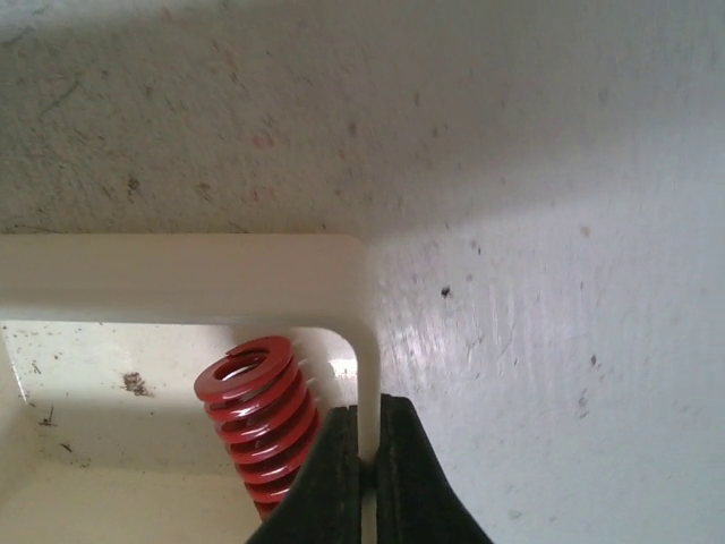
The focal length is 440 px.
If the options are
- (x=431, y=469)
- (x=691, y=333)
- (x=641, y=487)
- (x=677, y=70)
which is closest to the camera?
(x=431, y=469)

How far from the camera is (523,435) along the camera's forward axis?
0.513ft

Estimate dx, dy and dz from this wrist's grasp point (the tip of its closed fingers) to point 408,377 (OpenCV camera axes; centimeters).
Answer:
(1.6, 0.4, 5.5)

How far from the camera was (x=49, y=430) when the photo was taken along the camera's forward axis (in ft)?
0.53

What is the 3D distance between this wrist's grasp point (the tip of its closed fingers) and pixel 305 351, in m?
0.05

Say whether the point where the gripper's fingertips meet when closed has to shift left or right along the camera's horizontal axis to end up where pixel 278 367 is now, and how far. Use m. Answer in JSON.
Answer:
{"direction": "left", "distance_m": 0.025}

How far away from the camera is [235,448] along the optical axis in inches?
5.00

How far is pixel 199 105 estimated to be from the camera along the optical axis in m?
0.12

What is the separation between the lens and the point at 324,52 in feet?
0.39

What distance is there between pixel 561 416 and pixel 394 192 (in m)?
0.10

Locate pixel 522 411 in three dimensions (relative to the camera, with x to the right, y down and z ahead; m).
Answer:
(0.057, 0.050, 0.153)

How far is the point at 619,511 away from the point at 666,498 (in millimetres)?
18

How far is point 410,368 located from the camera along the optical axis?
14.9 cm

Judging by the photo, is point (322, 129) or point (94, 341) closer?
point (322, 129)

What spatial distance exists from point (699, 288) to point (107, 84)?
0.620 ft

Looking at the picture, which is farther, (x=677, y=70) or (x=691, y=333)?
(x=691, y=333)

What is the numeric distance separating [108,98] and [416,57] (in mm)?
89

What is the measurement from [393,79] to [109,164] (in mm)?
88

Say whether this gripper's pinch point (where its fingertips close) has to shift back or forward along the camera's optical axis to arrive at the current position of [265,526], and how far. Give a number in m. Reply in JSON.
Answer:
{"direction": "back", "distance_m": 0.037}

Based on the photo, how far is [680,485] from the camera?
16.1 cm

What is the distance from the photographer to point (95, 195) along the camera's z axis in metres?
0.14

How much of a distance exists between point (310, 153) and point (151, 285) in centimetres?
6.2

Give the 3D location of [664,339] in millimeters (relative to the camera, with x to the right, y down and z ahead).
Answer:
(100, 23, 143)

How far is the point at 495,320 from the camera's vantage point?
5.63 inches

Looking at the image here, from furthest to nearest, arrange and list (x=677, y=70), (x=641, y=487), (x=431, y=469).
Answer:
(x=641, y=487), (x=677, y=70), (x=431, y=469)

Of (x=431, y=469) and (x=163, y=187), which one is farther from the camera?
(x=163, y=187)

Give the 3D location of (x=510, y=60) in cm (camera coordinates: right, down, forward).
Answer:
(4.1, -5.7, 11.9)
